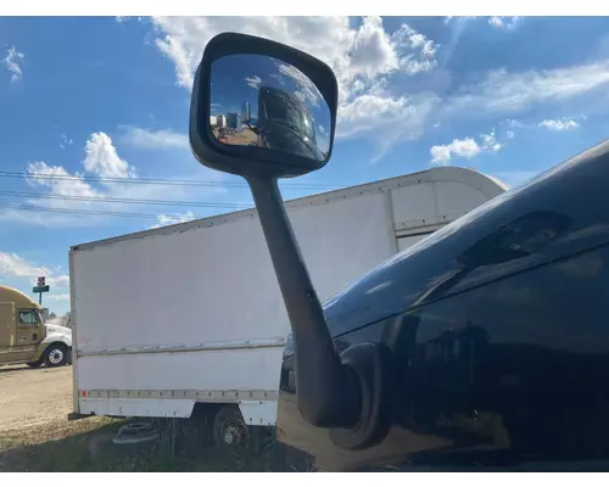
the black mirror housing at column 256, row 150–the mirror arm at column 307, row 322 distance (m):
0.3
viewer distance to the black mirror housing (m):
1.6
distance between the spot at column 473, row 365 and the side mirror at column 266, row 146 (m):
0.6
